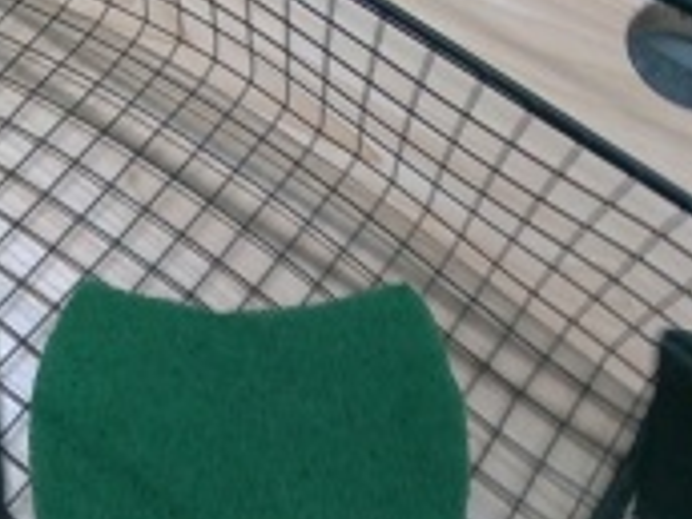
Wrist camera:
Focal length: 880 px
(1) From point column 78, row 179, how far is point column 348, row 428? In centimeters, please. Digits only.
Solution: 10.6
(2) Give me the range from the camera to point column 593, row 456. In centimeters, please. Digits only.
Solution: 23.6
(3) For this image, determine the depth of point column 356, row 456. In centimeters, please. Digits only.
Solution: 21.9
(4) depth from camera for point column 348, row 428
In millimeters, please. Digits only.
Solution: 222
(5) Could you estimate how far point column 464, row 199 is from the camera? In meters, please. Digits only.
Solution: 0.266
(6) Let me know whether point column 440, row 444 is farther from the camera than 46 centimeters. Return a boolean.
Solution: False
